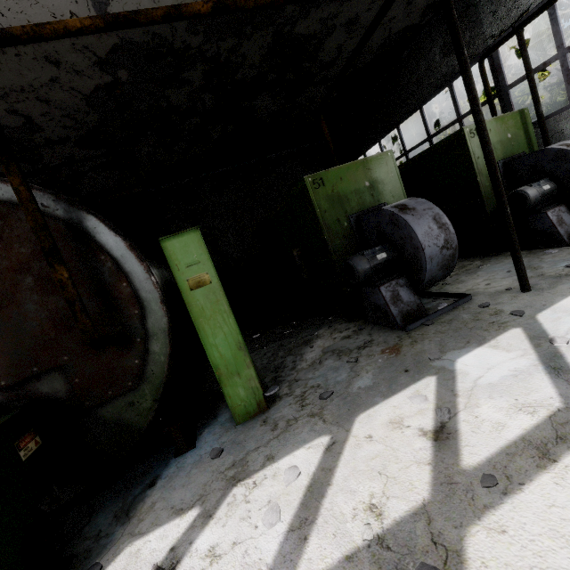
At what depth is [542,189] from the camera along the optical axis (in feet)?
18.5

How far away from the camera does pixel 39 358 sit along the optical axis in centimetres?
296

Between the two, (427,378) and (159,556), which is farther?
(427,378)

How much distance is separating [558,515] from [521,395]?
106 centimetres

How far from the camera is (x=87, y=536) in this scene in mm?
2646

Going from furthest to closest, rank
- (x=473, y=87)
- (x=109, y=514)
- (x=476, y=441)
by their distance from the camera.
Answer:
1. (x=473, y=87)
2. (x=109, y=514)
3. (x=476, y=441)

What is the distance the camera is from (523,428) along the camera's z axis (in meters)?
2.09

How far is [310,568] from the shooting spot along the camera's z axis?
5.61 feet

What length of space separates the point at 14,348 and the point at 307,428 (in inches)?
123

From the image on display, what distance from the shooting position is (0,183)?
114 inches

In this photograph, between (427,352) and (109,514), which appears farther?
(427,352)

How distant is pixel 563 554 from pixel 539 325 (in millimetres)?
2632

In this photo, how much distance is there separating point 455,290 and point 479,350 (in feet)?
8.04

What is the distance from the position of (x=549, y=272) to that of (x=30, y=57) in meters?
10.0

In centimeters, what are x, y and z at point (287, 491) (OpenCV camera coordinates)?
(2, 168, 232)

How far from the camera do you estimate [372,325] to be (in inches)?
205

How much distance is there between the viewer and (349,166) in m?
5.57

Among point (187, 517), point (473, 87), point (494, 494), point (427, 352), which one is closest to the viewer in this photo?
point (494, 494)

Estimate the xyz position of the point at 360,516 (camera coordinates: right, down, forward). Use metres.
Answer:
(0.50, 1.55, 1.91)

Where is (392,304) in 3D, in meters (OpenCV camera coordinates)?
(1.74, 0.31, 4.62)

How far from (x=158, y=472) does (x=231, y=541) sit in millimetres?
1568

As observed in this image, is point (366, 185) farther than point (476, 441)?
Yes

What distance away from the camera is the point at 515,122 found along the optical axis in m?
6.64
